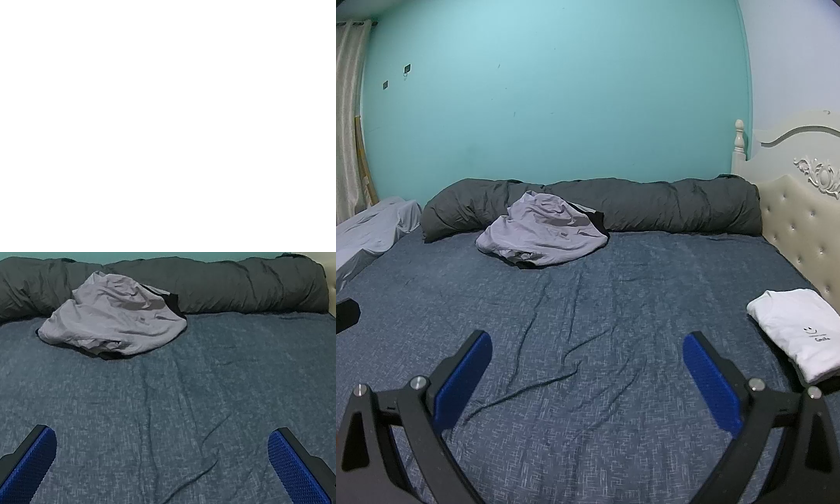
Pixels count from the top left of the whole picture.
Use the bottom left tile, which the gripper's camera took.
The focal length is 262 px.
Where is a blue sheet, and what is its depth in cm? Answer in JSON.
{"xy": [161, 392], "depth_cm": 68.4}
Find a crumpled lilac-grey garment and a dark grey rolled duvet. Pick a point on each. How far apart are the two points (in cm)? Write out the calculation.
Crumpled lilac-grey garment: pixel (114, 316), depth ~ 87.3 cm
Dark grey rolled duvet: pixel (245, 286), depth ~ 112.4 cm
Difference in the image plane ~ 56.8 cm
Depth difference = 112.4 - 87.3 = 25.1 cm
Distance = sqrt(difference in the image plane**2 + depth difference**2) = sqrt(56.8**2 + 25.1**2) = 62.1 cm
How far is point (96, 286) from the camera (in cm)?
91.4
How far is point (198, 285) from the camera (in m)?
1.11
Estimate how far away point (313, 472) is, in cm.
7.5
